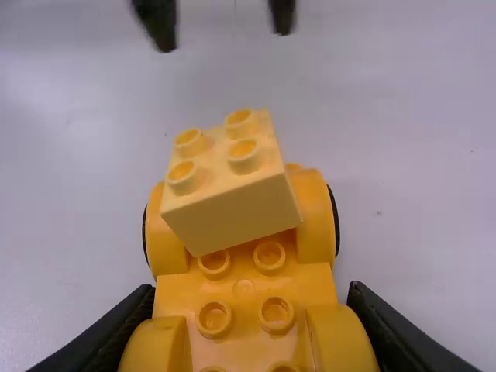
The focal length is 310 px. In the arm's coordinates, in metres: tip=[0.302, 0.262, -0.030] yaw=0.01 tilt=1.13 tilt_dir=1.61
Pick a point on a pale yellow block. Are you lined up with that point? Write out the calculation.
Pale yellow block: pixel (232, 203)
Where the gripper would land if lowered vertically: (251, 301)
Error right in the image: about -0.002 m
Error up in the image: about 0.012 m
Image right, in the arm's axes = (cos(yaw), sin(yaw)) = (cos(0.01), sin(0.01)) = (1.000, 0.010)
Image up, in the arm's axes = (-sin(yaw), cos(yaw)) = (-0.010, 1.000)
Move = error right * image right + error up * image up = -0.002 * (1.000, 0.010) + 0.012 * (-0.010, 1.000) = (-0.002, 0.012) m
Target = tip + move = (0.302, 0.262) + (-0.002, 0.012) = (0.300, 0.274) m
Distance to move = sqrt((-0.002)^2 + 0.012^2) = 0.012 m
Lined up (within 0.02 m)? 0.012 < 0.02, so yes
